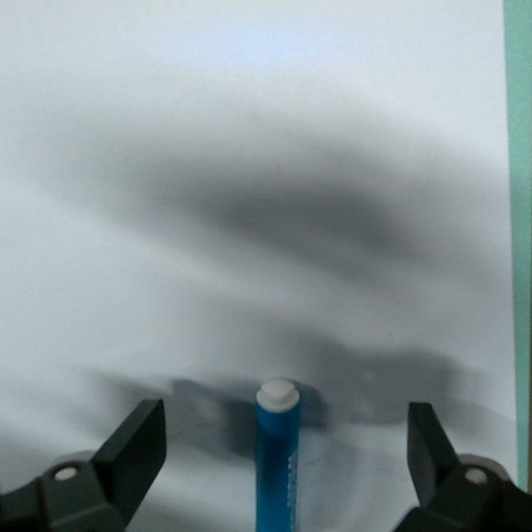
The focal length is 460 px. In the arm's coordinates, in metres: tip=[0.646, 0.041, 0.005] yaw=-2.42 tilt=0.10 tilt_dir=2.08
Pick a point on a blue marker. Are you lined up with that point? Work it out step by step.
Blue marker: at (277, 463)
Going straight down, the gripper lands at: (290, 417)
Offset right in the image ≈ -0.004 m
Offset up in the image ≈ -0.015 m
Image right, in the arm's axes = (cos(yaw), sin(yaw)) = (cos(-2.42), sin(-2.42)) = (-0.751, -0.661)
Image up, in the arm's axes = (-sin(yaw), cos(yaw)) = (0.661, -0.751)
Move = offset right × image right + offset up × image up = -0.004 × (-0.751, -0.661) + (-0.015) × (0.661, -0.751) = (-0.007, 0.014) m
Target = tip + move = (0.646, 0.041) + (-0.007, 0.014) = (0.639, 0.055) m
Length of the move = √((-0.007)² + 0.014²) = 0.016 m
Lined up (within 0.02 m)? 0.016 < 0.02, so yes
